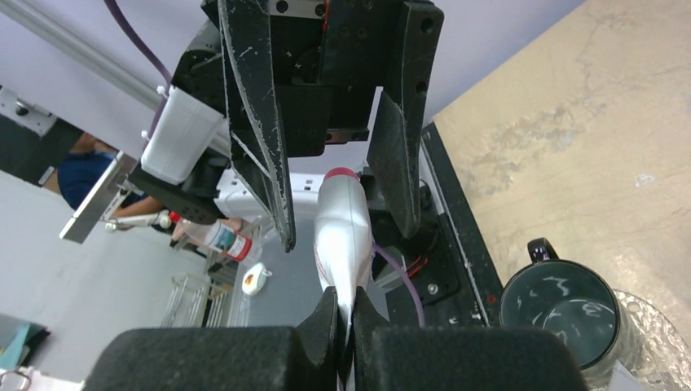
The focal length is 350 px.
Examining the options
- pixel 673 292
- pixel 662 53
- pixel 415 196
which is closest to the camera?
pixel 415 196

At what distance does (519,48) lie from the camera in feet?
2.067

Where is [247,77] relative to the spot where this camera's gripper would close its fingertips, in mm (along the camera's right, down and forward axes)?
(-45, -91, 13)

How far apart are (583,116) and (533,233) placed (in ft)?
0.568

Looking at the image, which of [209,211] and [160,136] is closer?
[160,136]

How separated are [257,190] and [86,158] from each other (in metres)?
1.473

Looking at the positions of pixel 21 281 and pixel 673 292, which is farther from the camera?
pixel 21 281

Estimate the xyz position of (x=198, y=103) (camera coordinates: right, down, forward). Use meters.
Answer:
(-0.138, -0.087, 0.317)

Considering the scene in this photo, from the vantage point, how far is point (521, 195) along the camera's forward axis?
1.516ft

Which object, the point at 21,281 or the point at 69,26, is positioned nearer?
the point at 69,26

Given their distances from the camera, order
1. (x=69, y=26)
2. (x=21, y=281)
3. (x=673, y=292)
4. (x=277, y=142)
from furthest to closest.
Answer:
(x=21, y=281), (x=69, y=26), (x=673, y=292), (x=277, y=142)

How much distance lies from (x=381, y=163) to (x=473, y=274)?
302 millimetres

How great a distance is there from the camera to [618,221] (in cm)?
36.4

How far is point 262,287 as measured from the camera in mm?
799

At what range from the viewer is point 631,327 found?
0.280 meters

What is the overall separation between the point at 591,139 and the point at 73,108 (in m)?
1.054

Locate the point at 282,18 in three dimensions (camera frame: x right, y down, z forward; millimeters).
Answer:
(-34, -89, 172)

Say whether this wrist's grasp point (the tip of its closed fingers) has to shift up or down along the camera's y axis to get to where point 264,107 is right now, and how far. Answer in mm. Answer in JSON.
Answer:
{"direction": "up", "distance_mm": 78}

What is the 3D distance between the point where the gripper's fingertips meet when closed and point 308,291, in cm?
54.9

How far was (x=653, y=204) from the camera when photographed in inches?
13.77

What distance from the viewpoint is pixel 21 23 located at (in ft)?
1.779

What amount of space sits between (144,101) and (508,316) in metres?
0.671

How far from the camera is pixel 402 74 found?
0.607 ft

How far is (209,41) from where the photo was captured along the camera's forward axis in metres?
0.284

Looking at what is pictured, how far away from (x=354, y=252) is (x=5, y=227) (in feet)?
9.437

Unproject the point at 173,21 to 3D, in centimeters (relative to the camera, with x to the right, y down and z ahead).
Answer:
(-28.9, -29.0, 56.9)

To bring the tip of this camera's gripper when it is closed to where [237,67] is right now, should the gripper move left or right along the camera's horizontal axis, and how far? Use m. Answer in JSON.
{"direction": "left", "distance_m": 0.049}
